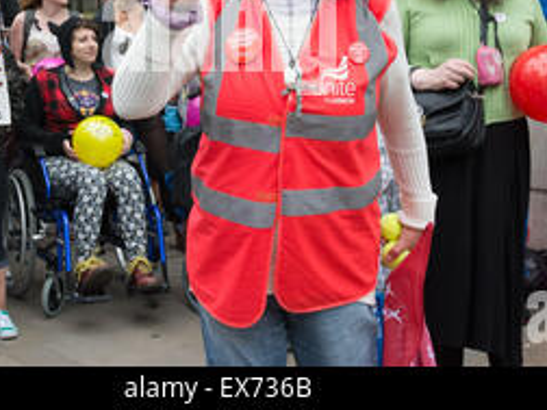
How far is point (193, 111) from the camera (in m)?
5.605
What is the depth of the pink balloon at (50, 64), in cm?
576.6
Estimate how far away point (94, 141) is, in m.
5.285
